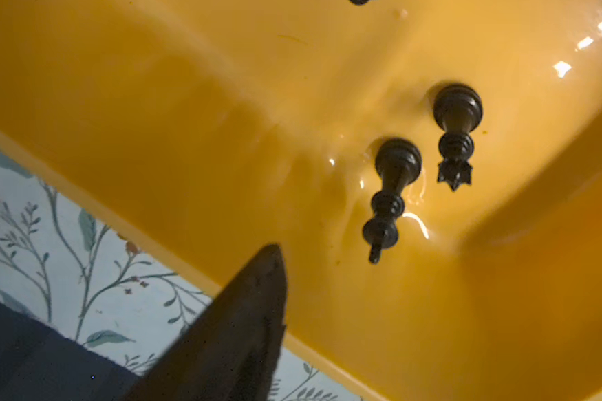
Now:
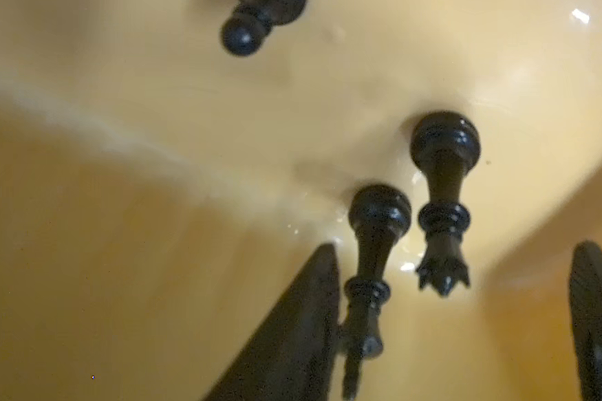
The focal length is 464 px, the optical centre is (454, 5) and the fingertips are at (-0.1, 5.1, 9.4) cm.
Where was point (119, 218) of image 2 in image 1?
[222, 118]
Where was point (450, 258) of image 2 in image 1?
[461, 161]
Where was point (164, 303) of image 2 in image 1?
[246, 181]
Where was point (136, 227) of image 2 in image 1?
[231, 127]
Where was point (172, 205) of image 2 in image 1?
[255, 120]
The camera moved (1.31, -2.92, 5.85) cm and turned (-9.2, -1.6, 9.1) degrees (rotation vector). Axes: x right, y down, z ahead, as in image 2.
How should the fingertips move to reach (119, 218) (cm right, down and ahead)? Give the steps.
Match in image 1: (222, 118)
Lens distortion: small
Without the rotation = (222, 118) rotated by (9.2, 1.6, -9.1) degrees = (259, 73)
Parallax in y = 73 - 218 = -145 px
Pixels from centre = 73 - 5 = 68 px
Depth = (focal length · move down - pixels from centre · move ahead) / parallax = (464 · (-2.92) - 68 · 5.85) / (-145) = (-1354.88 - 397.8) / (-145) = -1752.68 / (-145) = 12.1 cm
Right of the camera ≈ -8.8 cm
Down from the camera ≈ 5.2 cm
From the fingertips = (right, down, depth) - fingertips = (-8.8, 5.2, 12.1) - (-0.1, 5.1, 9.4) = (-8.7, 0.1, 2.7) cm
Would closing now pinch that exact spot? no
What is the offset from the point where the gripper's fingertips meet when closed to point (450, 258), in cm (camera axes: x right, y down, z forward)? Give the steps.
Match in image 1: (461, 161)
Lens distortion: small
Without the rotation = (461, 161) rotated by (9.2, 1.6, -9.1) degrees = (491, 78)
Parallax in y = 78 - 258 = -180 px
Pixels from centre = 78 - 5 = 73 px
Depth = (focal length · move down - pixels from centre · move ahead) / parallax = (464 · (-2.92) - 73 · 5.85) / (-180) = (-1354.88 - 427.05) / (-180) = -1781.93 / (-180) = 9.9 cm
Right of the camera ≈ -0.1 cm
Down from the camera ≈ 5.0 cm
From the fingertips = (right, down, depth) - fingertips = (-0.1, 5.0, 9.9) - (-0.1, 5.1, 9.4) = (0.0, -0.1, 0.5) cm
Would closing now pinch that exact spot? yes
